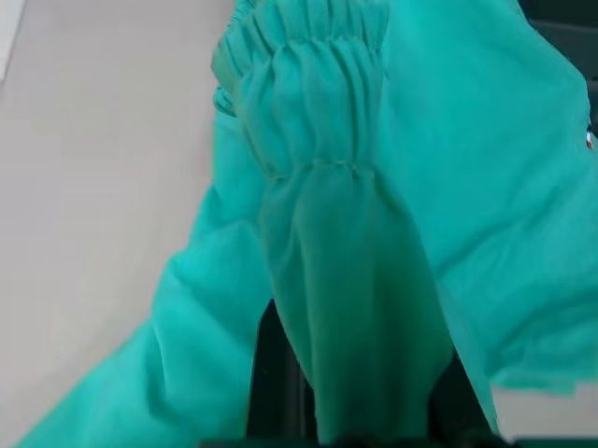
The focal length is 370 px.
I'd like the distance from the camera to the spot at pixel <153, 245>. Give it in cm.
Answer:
~20.3 cm.
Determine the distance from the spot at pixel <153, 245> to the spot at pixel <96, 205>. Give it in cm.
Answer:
~4.7 cm.
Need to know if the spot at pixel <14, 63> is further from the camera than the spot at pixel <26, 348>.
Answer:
Yes.
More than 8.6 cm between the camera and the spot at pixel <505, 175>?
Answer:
Yes.
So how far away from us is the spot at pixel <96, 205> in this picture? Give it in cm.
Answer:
~21.6 cm.
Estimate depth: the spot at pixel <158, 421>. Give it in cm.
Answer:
~13.1 cm.
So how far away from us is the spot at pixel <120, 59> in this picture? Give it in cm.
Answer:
~26.5 cm.
